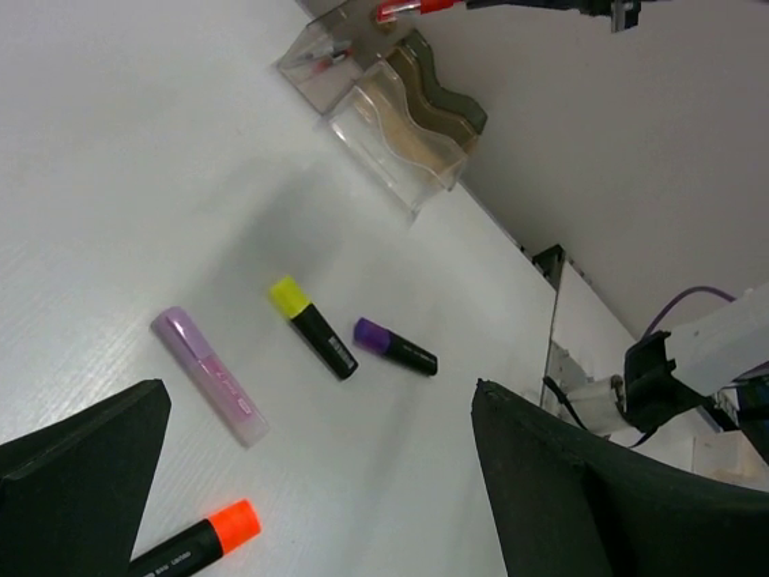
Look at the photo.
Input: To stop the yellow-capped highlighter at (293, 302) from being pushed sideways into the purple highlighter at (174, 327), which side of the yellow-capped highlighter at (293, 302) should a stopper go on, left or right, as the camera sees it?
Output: left
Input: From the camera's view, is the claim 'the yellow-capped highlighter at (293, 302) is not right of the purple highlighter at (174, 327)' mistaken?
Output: yes
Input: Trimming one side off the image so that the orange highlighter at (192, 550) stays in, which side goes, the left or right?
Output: right
